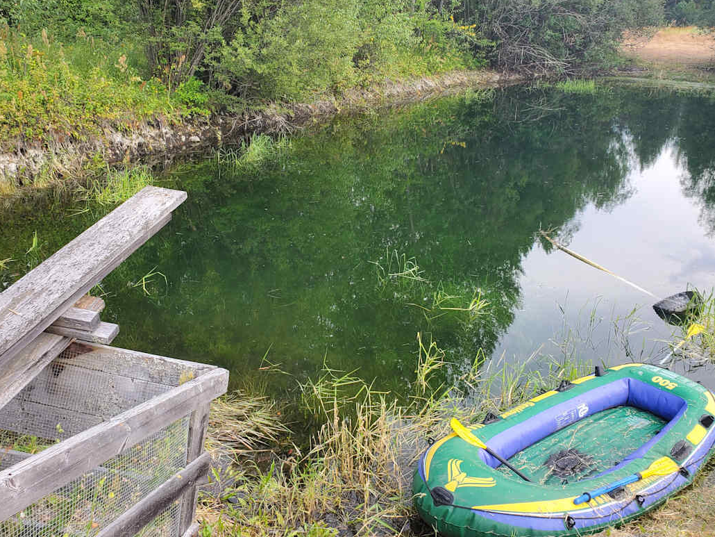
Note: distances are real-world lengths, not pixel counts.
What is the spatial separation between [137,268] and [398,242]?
372cm

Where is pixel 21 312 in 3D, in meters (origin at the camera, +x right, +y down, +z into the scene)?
(-1.28, 0.17, 2.29)

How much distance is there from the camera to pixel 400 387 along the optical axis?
17.9ft

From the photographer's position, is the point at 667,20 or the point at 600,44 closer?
the point at 600,44

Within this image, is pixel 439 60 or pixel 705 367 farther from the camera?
pixel 439 60

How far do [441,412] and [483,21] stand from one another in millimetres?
27568

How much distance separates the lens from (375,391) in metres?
5.25

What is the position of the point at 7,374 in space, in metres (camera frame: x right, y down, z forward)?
(-1.34, 0.40, 2.31)

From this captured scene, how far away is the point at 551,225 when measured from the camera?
10.4 m

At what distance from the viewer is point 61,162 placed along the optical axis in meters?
9.56

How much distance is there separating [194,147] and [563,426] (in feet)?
33.9

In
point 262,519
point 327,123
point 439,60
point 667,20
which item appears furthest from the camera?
point 667,20

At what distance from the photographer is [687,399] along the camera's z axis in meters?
4.73

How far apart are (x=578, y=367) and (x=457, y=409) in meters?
1.57

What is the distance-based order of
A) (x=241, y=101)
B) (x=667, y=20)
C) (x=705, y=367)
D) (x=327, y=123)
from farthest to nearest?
(x=667, y=20)
(x=327, y=123)
(x=241, y=101)
(x=705, y=367)

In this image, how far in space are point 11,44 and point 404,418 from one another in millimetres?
9818

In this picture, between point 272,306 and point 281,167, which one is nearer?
point 272,306

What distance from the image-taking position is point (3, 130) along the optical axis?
338 inches

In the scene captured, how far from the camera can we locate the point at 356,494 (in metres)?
4.10

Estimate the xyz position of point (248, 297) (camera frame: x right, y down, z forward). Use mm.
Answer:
(-1276, 338, 6980)

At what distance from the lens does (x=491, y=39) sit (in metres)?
29.1

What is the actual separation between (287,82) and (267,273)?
7236 millimetres

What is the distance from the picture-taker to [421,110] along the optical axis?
65.2ft
